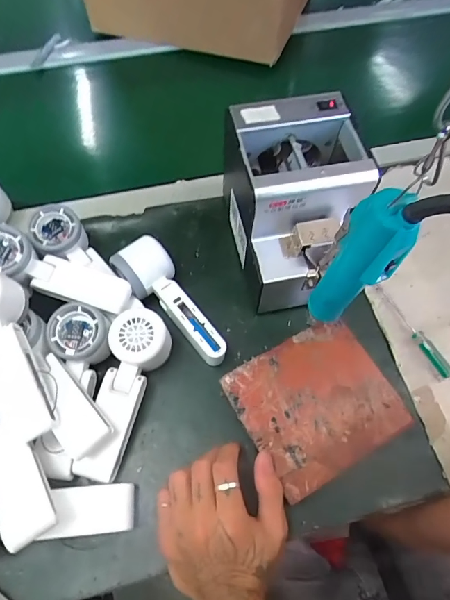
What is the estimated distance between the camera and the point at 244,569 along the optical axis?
1.052ft

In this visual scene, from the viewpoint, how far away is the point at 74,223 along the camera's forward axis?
0.47m

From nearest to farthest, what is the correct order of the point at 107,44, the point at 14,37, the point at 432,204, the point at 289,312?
the point at 432,204 → the point at 289,312 → the point at 107,44 → the point at 14,37

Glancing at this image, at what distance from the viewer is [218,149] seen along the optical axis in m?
0.99

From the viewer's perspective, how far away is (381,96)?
41.21 inches

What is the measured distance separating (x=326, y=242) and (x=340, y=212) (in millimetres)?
42

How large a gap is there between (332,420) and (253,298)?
173mm

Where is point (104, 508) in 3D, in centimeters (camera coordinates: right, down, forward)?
(-10.9, 18.9, 36.4)

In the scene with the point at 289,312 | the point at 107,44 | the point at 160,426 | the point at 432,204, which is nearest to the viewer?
the point at 432,204

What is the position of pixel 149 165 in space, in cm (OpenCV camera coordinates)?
(-19.7, -35.2, 105.3)

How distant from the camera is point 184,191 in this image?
0.56 meters

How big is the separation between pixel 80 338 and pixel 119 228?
6.58 inches

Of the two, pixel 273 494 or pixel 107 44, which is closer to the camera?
pixel 273 494

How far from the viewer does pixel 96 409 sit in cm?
37.3

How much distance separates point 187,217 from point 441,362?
345mm

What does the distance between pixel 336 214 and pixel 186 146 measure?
659 millimetres

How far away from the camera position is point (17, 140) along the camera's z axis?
967 millimetres

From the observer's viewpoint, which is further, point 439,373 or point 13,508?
point 439,373

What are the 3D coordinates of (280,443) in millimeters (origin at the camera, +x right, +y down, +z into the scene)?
(51, 132, 371)

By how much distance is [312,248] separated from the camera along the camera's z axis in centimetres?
40.1

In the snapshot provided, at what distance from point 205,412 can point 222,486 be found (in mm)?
106

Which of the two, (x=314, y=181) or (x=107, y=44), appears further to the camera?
(x=107, y=44)

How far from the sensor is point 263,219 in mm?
394
